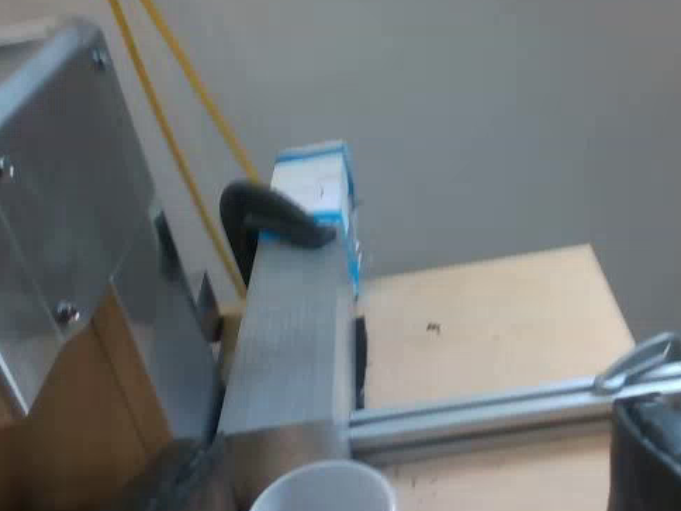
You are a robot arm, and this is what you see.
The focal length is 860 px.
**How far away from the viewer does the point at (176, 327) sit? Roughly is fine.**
Approximately 54 centimeters.

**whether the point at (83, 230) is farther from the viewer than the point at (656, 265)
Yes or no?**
no

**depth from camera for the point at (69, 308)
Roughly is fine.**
Somewhere near 40 centimeters.

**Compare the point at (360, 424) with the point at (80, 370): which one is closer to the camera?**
The point at (80, 370) is in front.

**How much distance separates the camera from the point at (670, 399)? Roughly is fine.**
Approximately 58 centimeters.

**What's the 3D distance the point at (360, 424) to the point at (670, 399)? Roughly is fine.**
roughly 22 centimeters

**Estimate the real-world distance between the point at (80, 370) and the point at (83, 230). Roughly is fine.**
9 centimeters or so.

